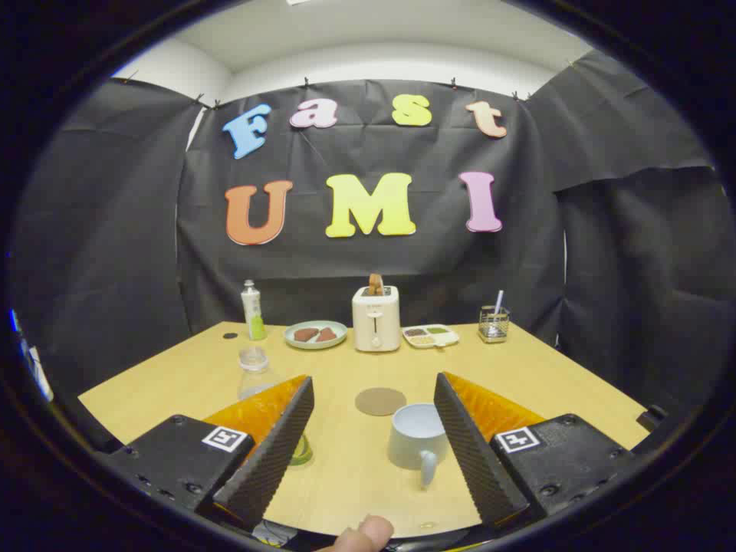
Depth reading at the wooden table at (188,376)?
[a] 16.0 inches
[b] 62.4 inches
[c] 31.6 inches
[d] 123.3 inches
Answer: [a]
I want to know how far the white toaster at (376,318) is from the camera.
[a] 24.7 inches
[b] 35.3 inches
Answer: [a]
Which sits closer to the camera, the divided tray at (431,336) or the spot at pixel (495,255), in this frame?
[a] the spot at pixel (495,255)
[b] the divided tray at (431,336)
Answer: [b]
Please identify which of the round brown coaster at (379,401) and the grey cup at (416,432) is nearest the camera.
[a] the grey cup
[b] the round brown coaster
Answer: [a]
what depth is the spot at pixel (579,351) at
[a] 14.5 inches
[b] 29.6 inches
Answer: [b]
